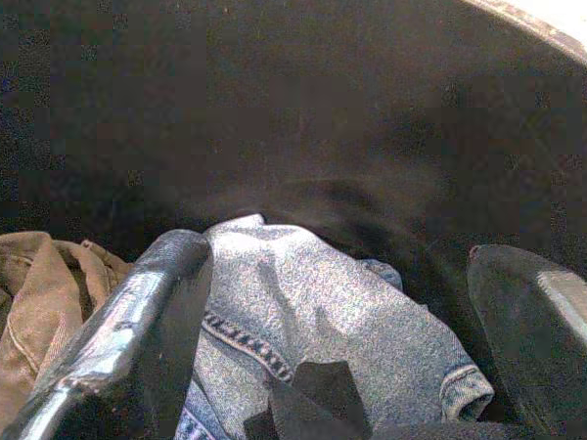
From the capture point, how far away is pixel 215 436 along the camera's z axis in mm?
189

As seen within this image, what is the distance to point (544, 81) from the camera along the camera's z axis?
130 millimetres

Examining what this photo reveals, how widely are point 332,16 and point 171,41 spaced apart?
0.232 ft

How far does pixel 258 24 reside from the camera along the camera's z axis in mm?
164

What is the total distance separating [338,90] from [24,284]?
168mm

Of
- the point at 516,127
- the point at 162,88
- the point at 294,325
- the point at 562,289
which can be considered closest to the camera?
the point at 562,289

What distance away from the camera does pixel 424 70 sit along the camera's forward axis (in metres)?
0.159

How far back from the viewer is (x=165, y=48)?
0.175 m

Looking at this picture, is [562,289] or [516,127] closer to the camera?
[562,289]

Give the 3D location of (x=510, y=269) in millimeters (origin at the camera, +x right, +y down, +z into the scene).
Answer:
(46, 11, 82)

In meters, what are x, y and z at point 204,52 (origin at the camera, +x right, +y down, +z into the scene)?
(-0.040, -0.075, 0.177)

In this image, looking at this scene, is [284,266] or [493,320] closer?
[493,320]

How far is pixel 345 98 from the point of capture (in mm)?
186

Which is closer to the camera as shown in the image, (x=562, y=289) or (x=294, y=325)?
(x=562, y=289)

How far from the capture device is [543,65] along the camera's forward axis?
12.8 cm

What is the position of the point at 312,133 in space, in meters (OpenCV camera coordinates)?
(0.010, -0.046, 0.211)

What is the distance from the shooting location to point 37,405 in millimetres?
53

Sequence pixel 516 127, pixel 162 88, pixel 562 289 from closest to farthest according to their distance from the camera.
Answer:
pixel 562 289
pixel 516 127
pixel 162 88

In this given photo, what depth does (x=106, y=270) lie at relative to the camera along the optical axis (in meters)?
0.209

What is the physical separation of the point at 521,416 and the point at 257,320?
17.6cm

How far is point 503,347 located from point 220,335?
6.79 inches

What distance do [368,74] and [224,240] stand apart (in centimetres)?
14.5

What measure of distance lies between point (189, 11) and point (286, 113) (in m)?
0.065
